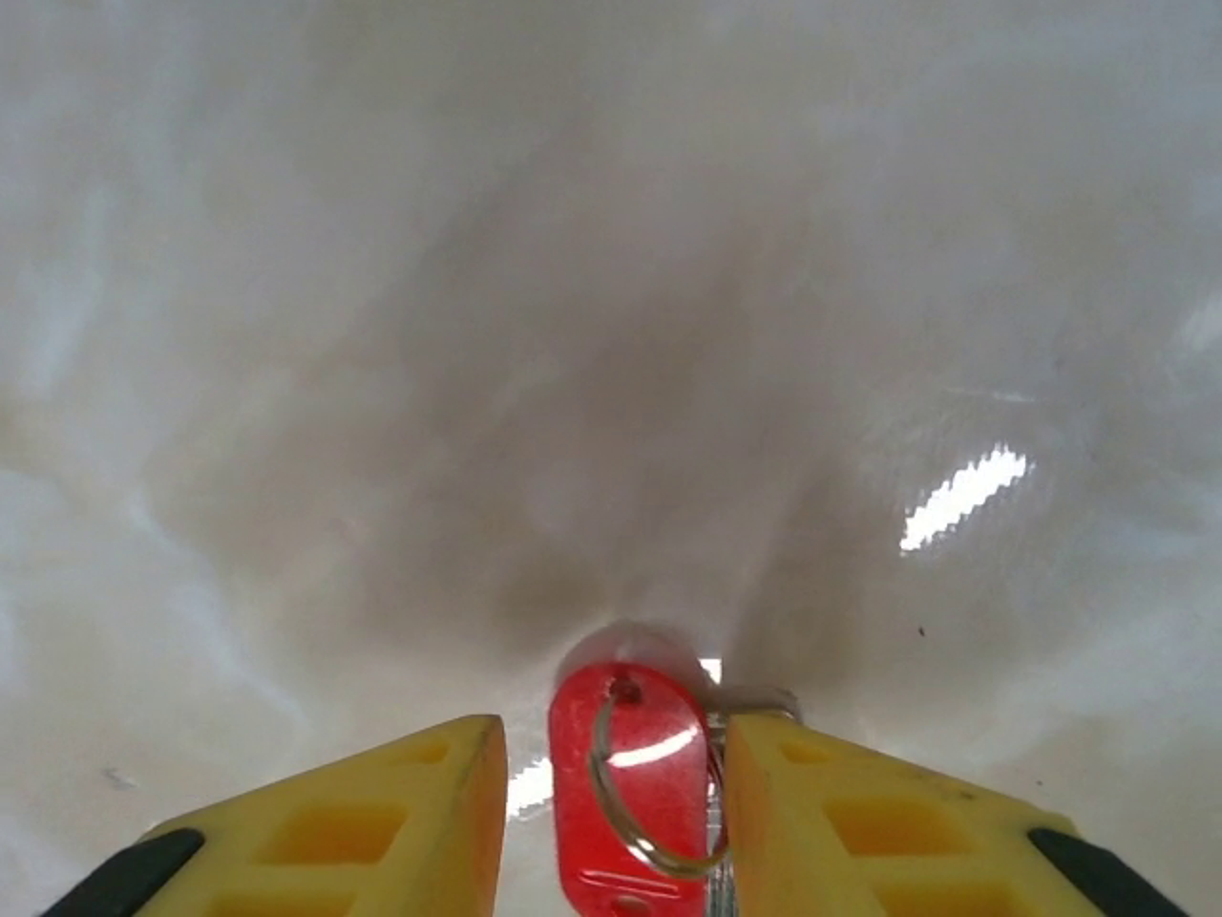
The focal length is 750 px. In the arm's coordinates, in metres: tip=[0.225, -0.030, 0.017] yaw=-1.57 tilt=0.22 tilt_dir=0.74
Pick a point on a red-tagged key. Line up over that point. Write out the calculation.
Red-tagged key: pixel (621, 805)
Spot straight below the gripper: (623, 717)
Error right in the image ≈ -0.001 m
Error up in the image ≈ -0.014 m
Image right, in the arm's axes = (cos(yaw), sin(yaw)) = (cos(-1.57), sin(-1.57)) = (0.001, -1.000)
Image up, in the arm's axes = (-sin(yaw), cos(yaw)) = (1.000, 0.001)
Move = error right · image right + error up · image up = -0.001 · (0.001, -1.000) + (-0.014) · (1.000, 0.001) = (-0.014, 0.001) m
New position = tip + move = (0.225, -0.030) + (-0.014, 0.001) = (0.211, -0.029) m
Length of the move = √((-0.014)² + 0.001²) = 0.014 m
Lined up to begin with (within 0.02 m)? 0.014 < 0.02, so yes
